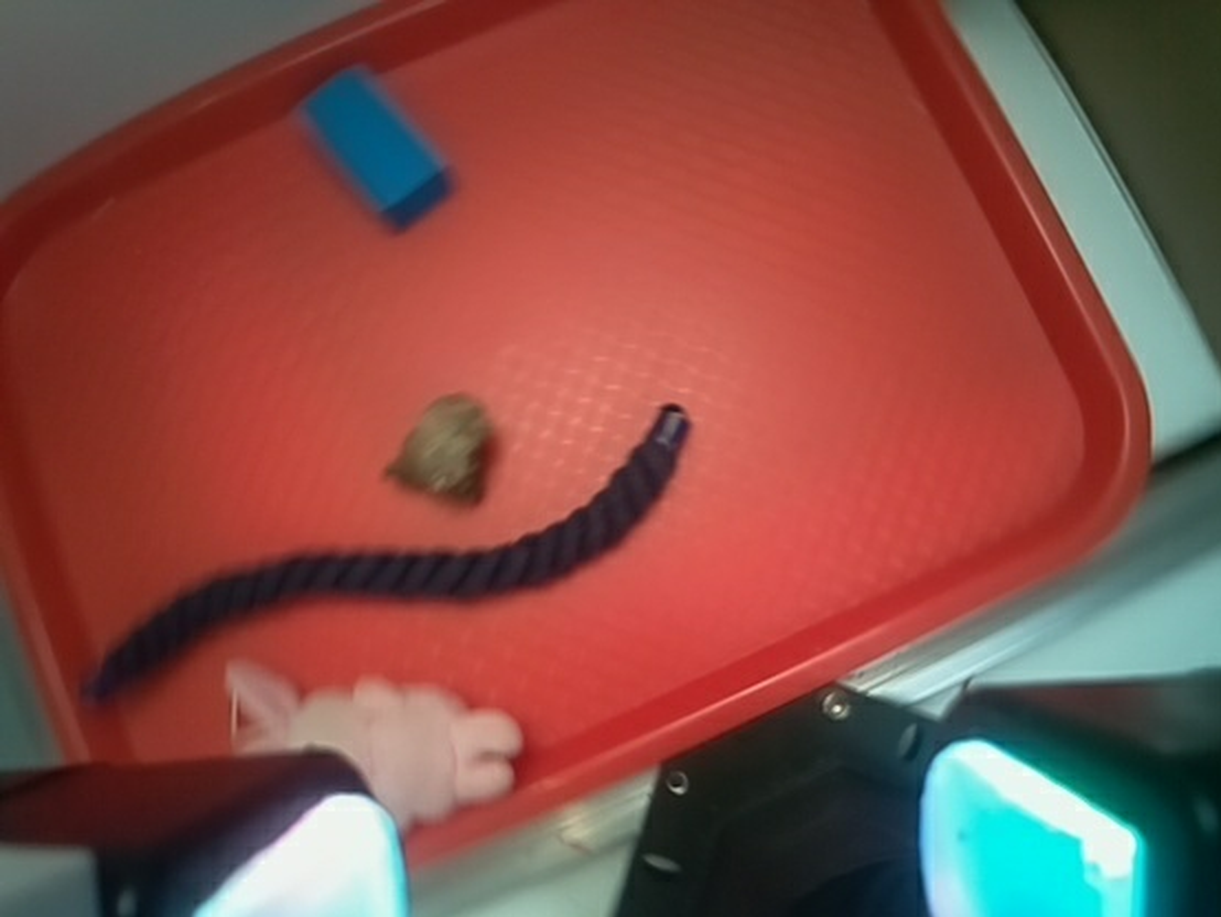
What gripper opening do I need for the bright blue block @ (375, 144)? approximately 3.1 centimetres
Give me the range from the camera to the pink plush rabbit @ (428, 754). approximately 24.0 centimetres
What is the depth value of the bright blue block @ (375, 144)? approximately 27.1 centimetres
